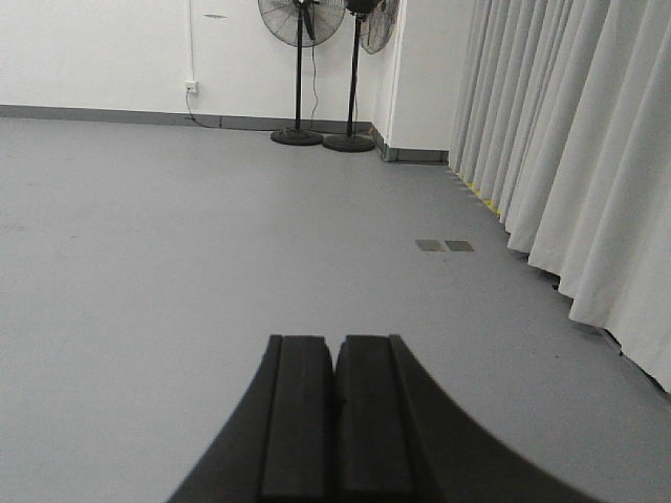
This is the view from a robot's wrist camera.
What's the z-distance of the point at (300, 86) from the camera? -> roughly 379.1 cm
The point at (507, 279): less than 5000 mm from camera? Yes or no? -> yes
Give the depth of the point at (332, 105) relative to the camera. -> roughly 394.9 cm
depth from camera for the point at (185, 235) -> roughly 226.8 cm
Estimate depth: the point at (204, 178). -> roughly 295.5 cm
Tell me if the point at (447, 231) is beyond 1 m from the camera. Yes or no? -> yes
